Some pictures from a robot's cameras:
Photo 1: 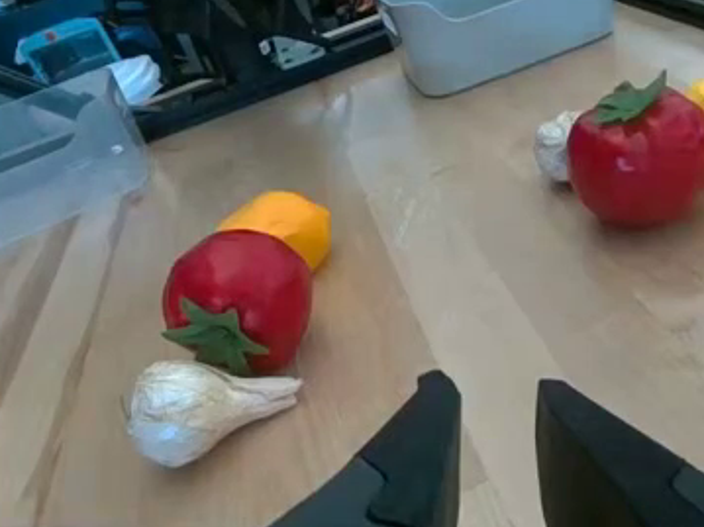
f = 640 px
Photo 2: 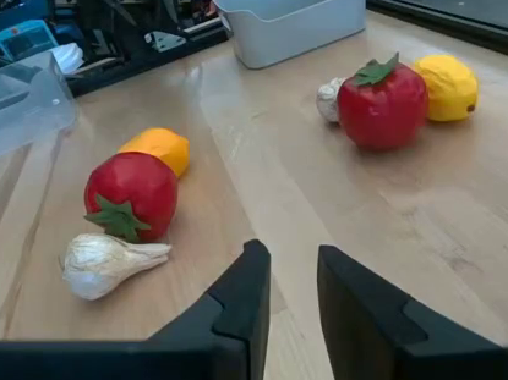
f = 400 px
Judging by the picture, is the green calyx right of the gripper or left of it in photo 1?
Left.
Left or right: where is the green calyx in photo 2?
Left.
